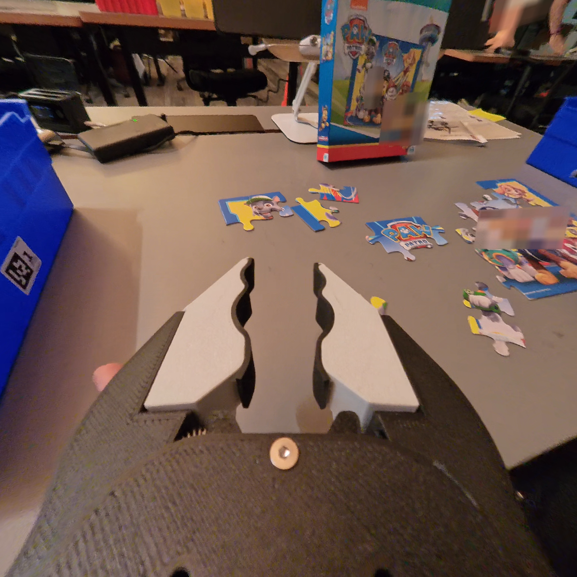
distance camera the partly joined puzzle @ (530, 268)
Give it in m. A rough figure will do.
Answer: Its depth is about 0.28 meters.
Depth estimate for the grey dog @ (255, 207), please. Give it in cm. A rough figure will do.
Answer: Looks like 32 centimeters.
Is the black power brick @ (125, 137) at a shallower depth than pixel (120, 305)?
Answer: no
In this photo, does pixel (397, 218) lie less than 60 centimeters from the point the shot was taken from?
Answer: yes
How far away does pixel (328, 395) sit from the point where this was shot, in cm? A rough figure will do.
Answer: Approximately 7 centimeters.
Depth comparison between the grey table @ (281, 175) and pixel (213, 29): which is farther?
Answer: Pixel (213, 29) is more distant.
